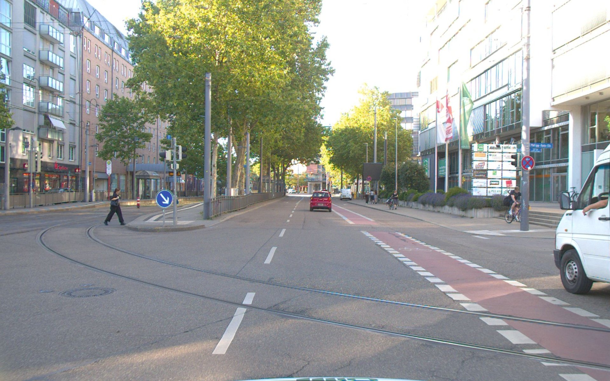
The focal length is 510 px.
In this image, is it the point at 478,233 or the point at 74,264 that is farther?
the point at 478,233

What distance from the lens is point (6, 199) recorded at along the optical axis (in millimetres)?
32576

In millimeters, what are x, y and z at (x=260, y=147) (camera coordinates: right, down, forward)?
(-6395, -4956, 66537)

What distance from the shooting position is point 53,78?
59392 millimetres

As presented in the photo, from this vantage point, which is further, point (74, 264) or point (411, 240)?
point (411, 240)

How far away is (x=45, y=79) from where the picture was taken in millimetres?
58734

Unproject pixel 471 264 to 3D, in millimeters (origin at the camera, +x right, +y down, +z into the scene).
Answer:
(3526, 1604, 11209)

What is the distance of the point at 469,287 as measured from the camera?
8.38m

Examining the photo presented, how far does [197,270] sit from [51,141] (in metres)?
59.3

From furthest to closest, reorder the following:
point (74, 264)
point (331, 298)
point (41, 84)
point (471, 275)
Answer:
1. point (41, 84)
2. point (74, 264)
3. point (471, 275)
4. point (331, 298)

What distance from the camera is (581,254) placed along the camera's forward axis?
8070 millimetres

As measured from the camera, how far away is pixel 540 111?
42.1 meters

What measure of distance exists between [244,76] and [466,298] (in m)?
21.6

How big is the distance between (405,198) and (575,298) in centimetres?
4194

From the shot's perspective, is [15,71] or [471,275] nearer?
[471,275]

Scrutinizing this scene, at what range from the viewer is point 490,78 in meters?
49.2

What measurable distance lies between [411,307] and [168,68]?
70.8 feet

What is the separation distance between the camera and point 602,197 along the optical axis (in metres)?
7.61

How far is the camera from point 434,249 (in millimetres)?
13972

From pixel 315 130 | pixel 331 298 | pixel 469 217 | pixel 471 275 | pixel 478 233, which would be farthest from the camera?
pixel 315 130

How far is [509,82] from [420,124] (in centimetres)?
3202

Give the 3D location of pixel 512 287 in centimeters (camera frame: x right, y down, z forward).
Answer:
(334, 157, 847)

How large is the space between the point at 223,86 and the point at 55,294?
18.8m
